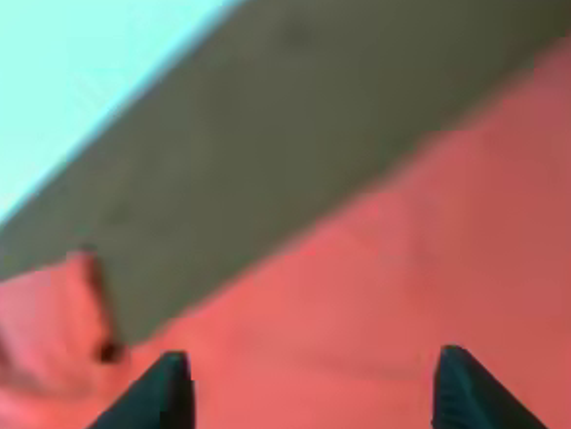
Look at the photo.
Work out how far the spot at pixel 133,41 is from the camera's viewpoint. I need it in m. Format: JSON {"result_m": 0.563}
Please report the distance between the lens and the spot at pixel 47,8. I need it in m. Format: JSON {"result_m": 0.509}
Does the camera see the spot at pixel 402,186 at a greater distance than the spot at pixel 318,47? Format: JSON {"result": false}
